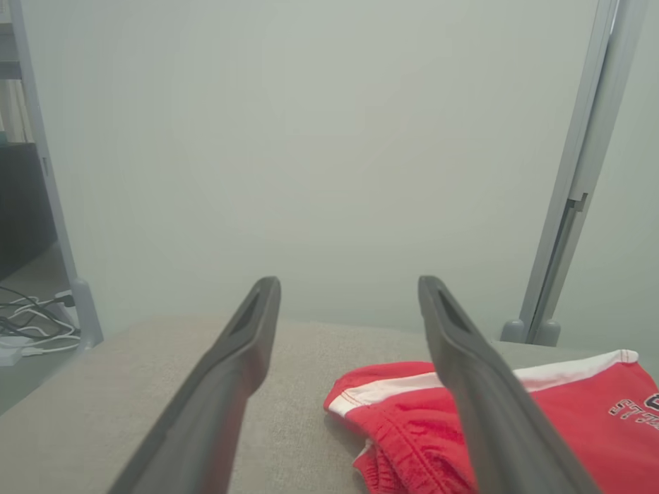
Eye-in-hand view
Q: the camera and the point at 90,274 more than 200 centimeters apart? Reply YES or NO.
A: NO.
